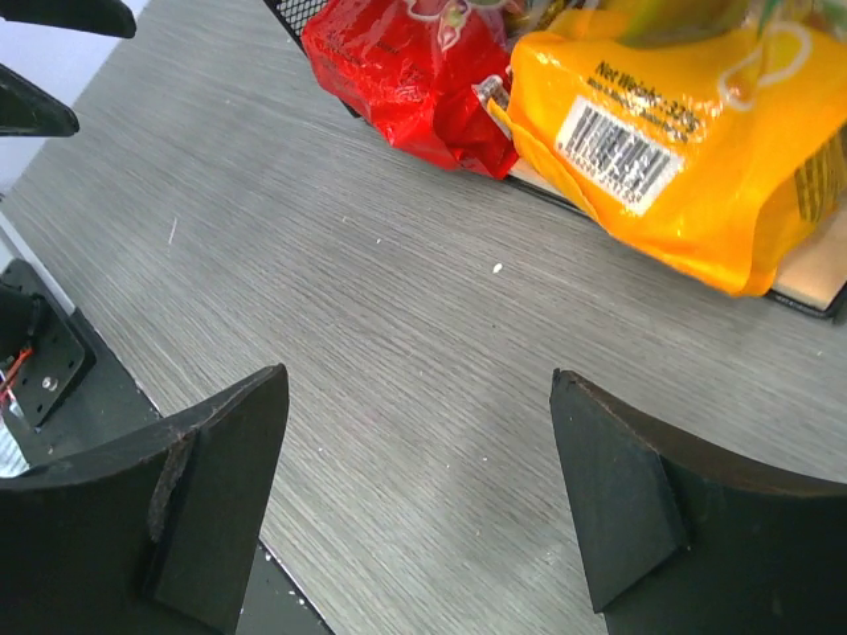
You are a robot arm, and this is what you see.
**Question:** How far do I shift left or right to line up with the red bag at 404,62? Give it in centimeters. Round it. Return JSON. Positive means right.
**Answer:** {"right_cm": -1}

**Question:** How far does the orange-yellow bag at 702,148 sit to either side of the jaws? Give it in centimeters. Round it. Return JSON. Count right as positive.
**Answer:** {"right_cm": 9}

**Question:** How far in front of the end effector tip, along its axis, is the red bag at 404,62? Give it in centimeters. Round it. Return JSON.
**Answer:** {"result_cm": 18}

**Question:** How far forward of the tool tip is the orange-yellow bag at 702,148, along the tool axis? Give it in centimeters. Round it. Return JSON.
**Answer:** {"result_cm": 7}

